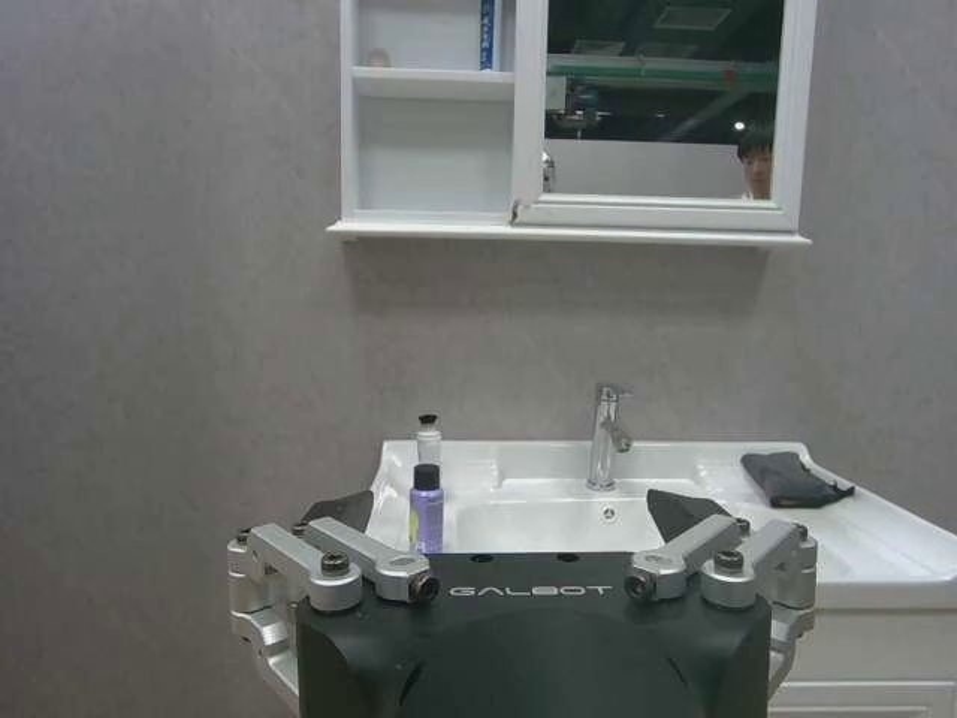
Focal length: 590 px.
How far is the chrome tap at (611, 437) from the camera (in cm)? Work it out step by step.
True size ≈ 19.2 cm
Edges: (607, 489), (617, 385)
Size in the image = √((617 - 607)² + (489 - 385)²) = 104 px
Depth = focal length · true size / size in the image = 590 · 19.2 / 104 = 108.9 cm
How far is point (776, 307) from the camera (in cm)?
111.1
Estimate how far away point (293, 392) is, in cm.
109.6
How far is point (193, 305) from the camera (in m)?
1.067
